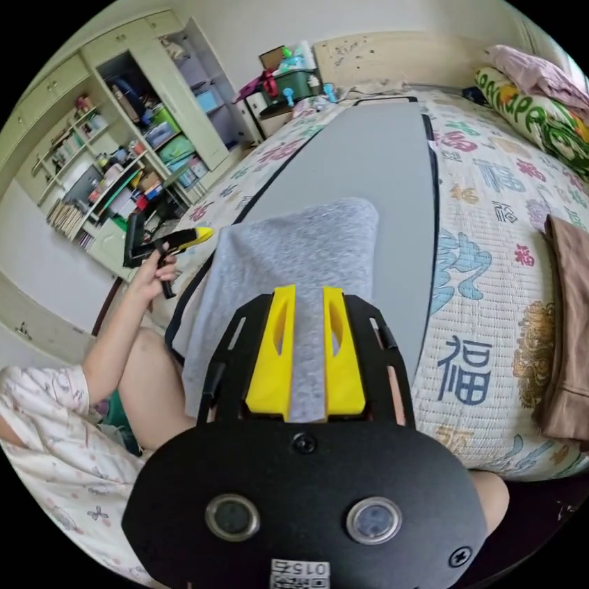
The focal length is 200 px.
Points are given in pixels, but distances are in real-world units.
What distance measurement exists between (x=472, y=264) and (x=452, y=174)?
0.267 meters

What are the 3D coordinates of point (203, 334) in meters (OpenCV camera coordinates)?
(-0.151, 0.066, 0.304)

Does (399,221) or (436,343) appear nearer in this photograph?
(436,343)

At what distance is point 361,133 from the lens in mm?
518

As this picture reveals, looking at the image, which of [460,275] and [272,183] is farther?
[272,183]

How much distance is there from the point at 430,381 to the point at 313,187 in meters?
0.430

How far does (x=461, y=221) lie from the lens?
254 mm

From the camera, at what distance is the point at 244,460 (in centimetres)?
4.1

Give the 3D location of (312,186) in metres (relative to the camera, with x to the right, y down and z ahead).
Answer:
(0.040, -0.249, 0.415)

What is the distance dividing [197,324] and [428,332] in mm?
346

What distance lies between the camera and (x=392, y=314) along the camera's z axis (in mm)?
224

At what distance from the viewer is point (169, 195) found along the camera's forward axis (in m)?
1.681

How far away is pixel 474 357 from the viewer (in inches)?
6.63

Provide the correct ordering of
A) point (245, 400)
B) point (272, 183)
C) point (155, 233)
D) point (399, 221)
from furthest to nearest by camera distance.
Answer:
point (155, 233), point (272, 183), point (399, 221), point (245, 400)

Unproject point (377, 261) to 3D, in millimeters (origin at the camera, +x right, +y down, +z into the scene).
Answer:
(119, -48, 266)

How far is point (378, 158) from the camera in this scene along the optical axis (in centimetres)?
39.0

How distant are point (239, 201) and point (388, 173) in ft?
1.375

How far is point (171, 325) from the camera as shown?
36.9 centimetres

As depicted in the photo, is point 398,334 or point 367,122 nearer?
point 398,334

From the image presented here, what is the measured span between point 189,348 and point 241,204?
40.8 cm

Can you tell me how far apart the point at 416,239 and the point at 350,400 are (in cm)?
28.2

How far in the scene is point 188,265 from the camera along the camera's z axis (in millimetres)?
452

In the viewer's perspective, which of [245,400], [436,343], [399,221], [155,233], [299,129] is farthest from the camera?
[155,233]
